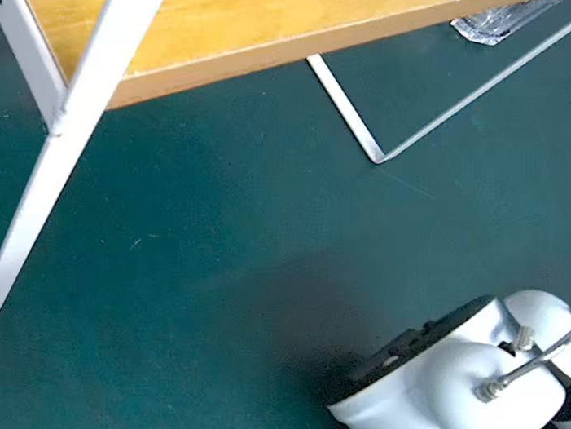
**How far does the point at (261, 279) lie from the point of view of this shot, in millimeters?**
317 mm

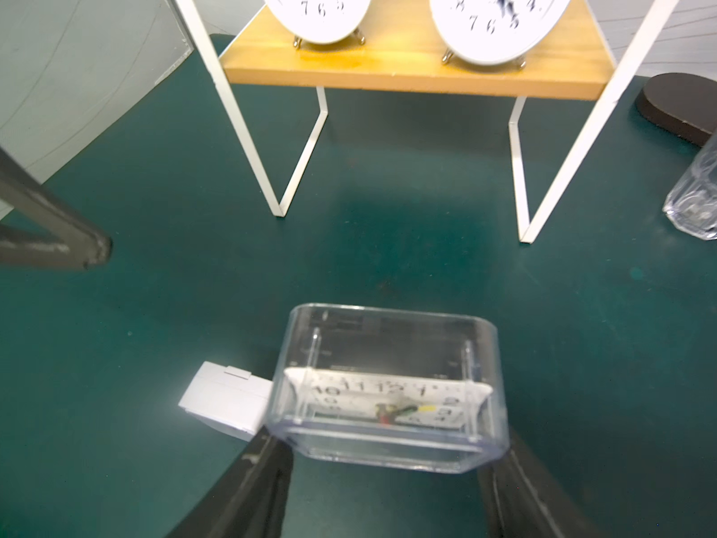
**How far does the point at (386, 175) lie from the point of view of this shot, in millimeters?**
406 mm

